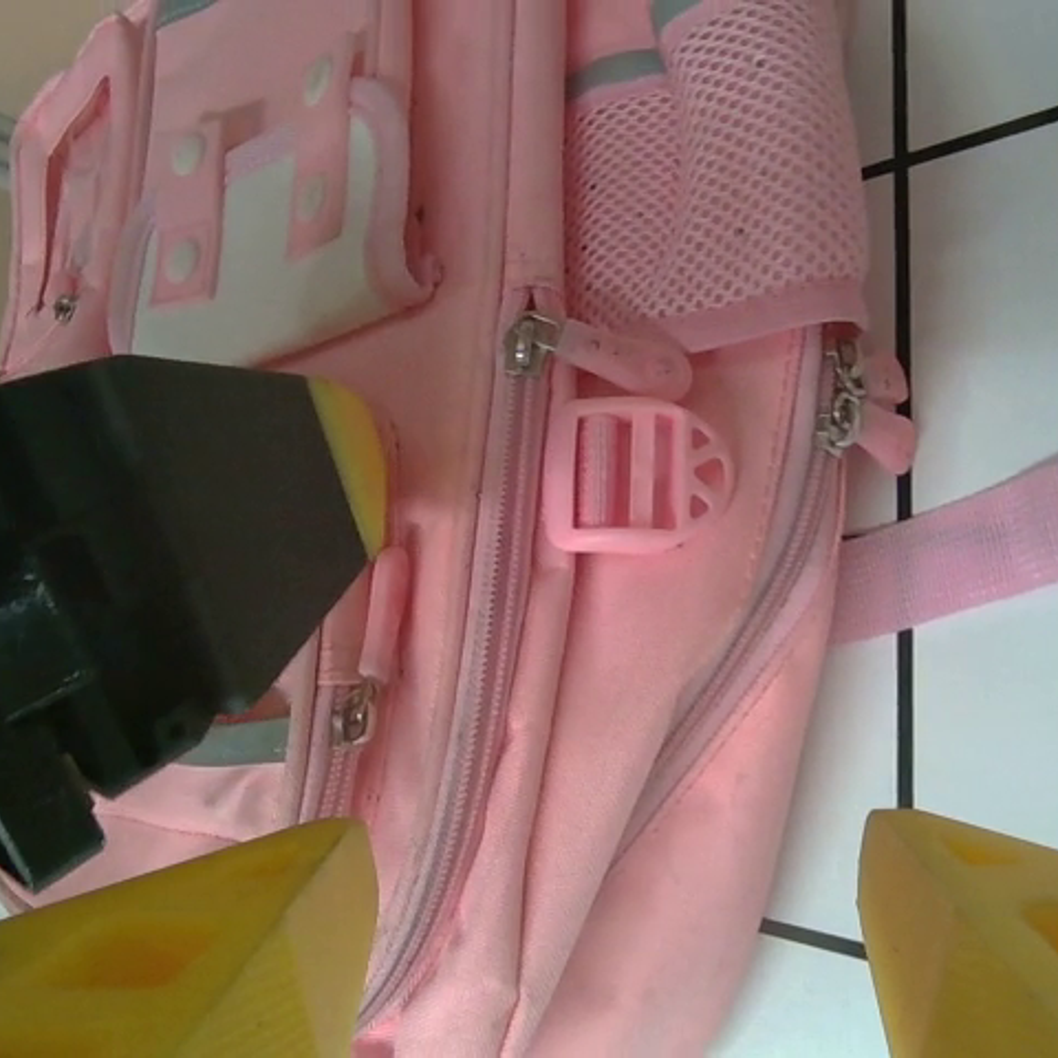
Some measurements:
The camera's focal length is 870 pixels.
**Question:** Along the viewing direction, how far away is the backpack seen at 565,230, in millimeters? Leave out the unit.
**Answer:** 212

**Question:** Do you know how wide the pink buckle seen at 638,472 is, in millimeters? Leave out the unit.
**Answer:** 40

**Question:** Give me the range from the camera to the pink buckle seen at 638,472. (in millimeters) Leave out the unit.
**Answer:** 184

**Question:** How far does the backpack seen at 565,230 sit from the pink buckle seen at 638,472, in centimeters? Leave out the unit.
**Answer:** 6.9

